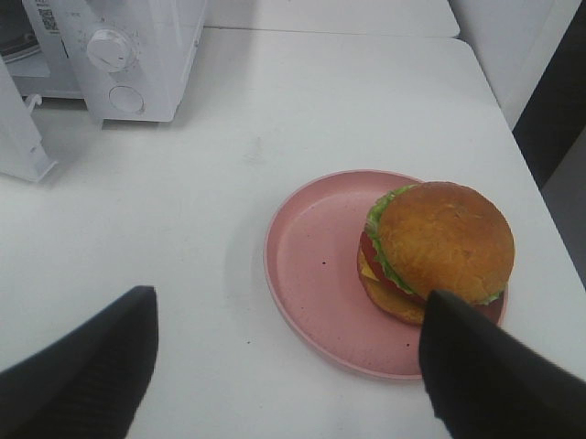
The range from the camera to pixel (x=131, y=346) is 9.9 cm.
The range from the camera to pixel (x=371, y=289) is 37.4 cm.
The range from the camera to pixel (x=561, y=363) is 36.6 cm.
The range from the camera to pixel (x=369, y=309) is 38.5 cm.
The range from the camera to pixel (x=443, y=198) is 33.9 cm.
